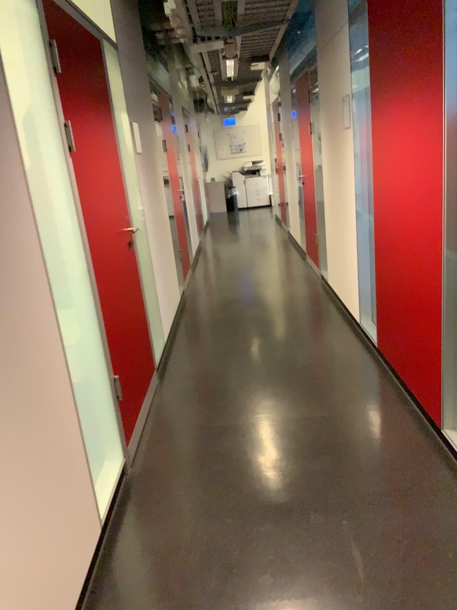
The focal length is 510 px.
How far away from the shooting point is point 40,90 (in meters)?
1.98

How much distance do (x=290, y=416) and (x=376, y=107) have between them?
1.77 meters

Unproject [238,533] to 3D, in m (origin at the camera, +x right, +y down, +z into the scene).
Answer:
(0.04, 0.92, 2.00)

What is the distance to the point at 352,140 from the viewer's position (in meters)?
3.56

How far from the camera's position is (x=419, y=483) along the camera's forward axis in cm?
216

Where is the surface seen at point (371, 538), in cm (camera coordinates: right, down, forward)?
(54, 89, 189)

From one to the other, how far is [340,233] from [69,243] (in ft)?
8.56

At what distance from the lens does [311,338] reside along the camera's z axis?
390 cm

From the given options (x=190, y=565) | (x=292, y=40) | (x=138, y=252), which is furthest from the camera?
(x=292, y=40)

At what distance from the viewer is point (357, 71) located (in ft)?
10.6

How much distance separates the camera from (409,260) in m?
2.53

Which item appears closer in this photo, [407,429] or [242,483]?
[242,483]

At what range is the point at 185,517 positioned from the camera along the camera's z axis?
2.12 metres

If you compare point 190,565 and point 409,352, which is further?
point 409,352

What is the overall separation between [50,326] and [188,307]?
10.9 feet

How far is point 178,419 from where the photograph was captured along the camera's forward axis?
293cm

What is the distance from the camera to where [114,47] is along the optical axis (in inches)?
125

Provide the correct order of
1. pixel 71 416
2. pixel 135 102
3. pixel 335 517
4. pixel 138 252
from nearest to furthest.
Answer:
1. pixel 71 416
2. pixel 335 517
3. pixel 138 252
4. pixel 135 102

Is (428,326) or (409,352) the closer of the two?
(428,326)

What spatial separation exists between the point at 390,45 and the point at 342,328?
83.5 inches

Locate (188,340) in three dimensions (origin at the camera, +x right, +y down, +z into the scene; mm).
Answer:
(-320, 345, 4133)

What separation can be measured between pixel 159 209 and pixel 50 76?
243cm

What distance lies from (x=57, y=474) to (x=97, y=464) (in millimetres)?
441
